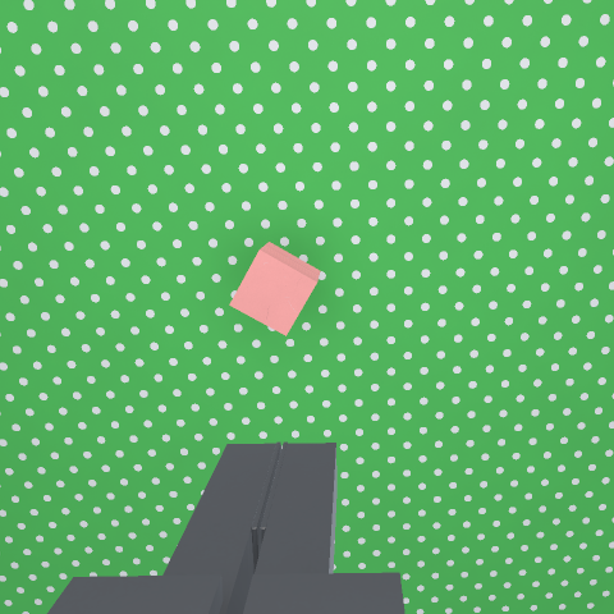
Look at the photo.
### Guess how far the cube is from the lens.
27.3cm.

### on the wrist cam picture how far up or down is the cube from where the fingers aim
Up: 1.4cm.

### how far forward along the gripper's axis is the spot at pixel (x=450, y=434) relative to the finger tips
19.8cm.

